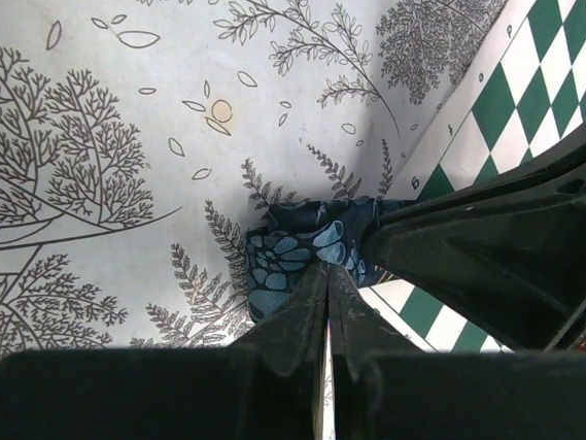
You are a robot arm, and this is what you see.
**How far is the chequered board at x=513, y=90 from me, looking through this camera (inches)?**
Approximately 10.1in

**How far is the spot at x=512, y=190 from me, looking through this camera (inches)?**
Approximately 6.4in

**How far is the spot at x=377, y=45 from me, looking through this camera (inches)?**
Approximately 7.2in

